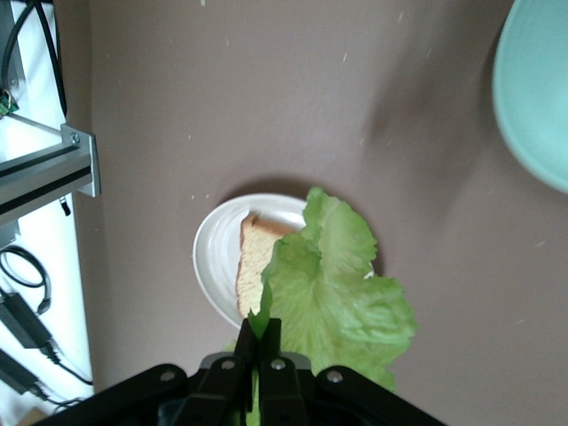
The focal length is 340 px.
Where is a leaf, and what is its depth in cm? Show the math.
Location: (342, 297)
Edges: (273, 250), (411, 341)
Size in pixels = sqrt((411 - 273)^2 + (341 - 250)^2) = 165 px
True size: about 10.1 cm
Depth = focal length * true size / size in pixels = 340 * 10.1 / 165 = 20.8 cm
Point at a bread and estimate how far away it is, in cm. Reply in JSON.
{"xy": [253, 257], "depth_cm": 34.3}
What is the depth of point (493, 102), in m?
0.250
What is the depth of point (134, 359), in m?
0.581
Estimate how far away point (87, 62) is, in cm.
33.9
